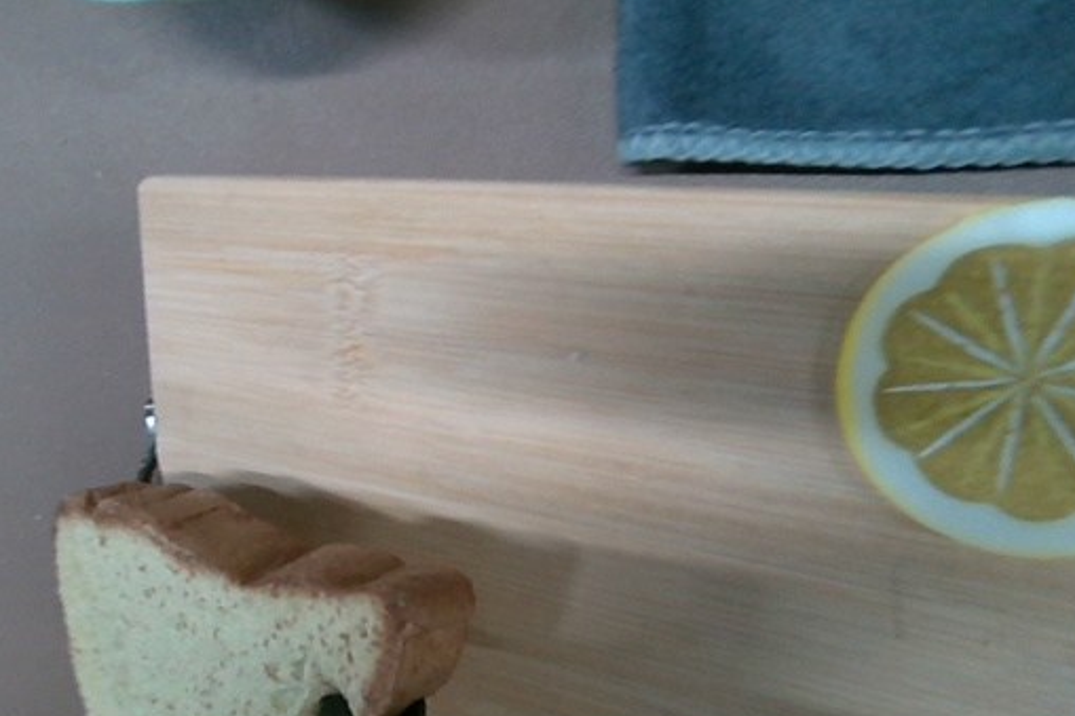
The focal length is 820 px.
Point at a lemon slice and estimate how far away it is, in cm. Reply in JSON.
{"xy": [968, 358], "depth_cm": 13.5}
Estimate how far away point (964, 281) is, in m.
0.133
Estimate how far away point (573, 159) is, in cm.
17.4
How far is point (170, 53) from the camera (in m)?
0.219
